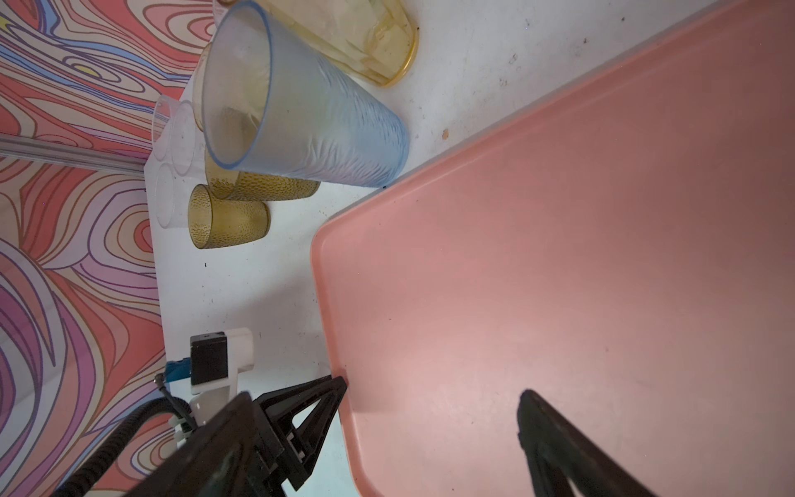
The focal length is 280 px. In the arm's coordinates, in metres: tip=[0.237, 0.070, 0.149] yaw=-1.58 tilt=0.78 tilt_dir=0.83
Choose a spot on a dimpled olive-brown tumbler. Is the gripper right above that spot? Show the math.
Dimpled olive-brown tumbler: at (225, 223)
Where the gripper would land: (496, 326)
Offset right in the picture ~ -0.290 m
Offset up in the picture ~ 0.082 m
Picture right, in the arm's axes = (cos(yaw), sin(yaw)) = (cos(-1.58), sin(-1.58)) = (-0.009, -1.000)
Picture up, in the arm's axes = (-sin(yaw), cos(yaw)) = (1.000, -0.009)
Move = offset right * picture right + offset up * picture up = -0.290 * (-0.009, -1.000) + 0.082 * (1.000, -0.009) = (0.085, 0.289) m
Goal = tip + move = (0.237, 0.070) + (0.085, 0.289) = (0.322, 0.359) m
Distance to move = sqrt(0.085**2 + 0.289**2) = 0.301 m
Lined up (within 0.02 m)? 0.301 >= 0.02, so no
